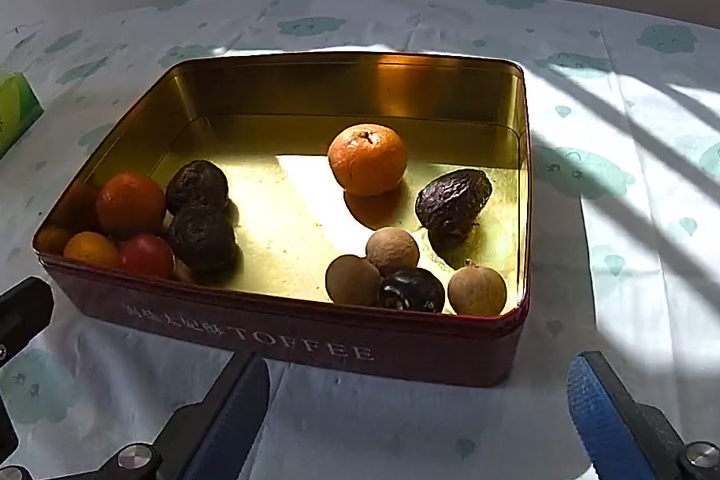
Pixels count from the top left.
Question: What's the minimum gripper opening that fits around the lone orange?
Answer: 41 mm

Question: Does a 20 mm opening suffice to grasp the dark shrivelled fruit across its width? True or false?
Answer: false

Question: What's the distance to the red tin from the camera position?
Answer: 172 mm

